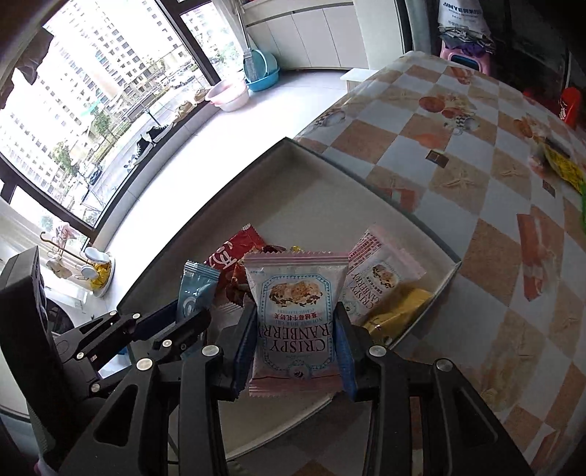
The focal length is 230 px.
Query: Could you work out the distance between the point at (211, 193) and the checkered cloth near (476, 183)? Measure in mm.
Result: 1263 mm
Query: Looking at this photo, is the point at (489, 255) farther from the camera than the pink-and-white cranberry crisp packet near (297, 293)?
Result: Yes
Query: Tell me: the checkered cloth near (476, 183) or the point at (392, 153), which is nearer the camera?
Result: The checkered cloth near (476, 183)
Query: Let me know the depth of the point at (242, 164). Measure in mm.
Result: 1231 mm
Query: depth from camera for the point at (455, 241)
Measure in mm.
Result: 166 mm
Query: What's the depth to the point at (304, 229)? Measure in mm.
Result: 209 mm
